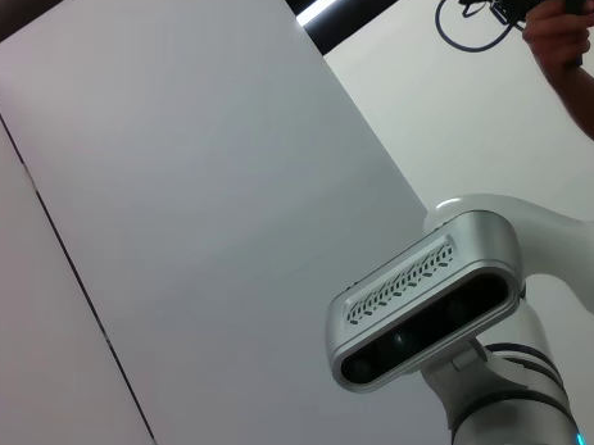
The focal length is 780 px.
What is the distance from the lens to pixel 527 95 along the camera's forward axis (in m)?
2.253

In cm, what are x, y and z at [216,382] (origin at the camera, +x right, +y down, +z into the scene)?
(-9.0, 18.0, 88.0)

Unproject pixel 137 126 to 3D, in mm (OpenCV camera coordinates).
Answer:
(-200, -121, 987)

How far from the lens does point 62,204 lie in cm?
98.2

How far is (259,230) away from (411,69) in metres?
1.623

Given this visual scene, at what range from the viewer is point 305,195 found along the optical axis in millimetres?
912

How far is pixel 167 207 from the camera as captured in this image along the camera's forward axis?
3.112ft

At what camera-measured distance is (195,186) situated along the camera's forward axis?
947 millimetres

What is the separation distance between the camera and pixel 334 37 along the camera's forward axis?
3.335 meters

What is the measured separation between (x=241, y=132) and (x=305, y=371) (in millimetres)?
299

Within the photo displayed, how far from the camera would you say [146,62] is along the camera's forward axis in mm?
1009

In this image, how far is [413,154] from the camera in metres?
2.302

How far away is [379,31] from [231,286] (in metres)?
1.778

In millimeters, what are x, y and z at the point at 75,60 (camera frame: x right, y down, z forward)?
(-291, -213, 1035)

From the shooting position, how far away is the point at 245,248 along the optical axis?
0.912m

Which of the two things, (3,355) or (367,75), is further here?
(367,75)

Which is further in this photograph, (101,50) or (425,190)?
(425,190)

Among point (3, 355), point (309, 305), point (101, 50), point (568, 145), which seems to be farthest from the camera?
point (568, 145)

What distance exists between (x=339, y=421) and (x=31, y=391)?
1.028 ft

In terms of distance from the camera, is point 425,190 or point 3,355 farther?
point 425,190

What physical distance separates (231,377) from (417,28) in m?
1.825

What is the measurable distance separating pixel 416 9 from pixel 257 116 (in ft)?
5.540

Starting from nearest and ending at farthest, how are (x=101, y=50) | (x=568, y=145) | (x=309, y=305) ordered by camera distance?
1. (x=309, y=305)
2. (x=101, y=50)
3. (x=568, y=145)
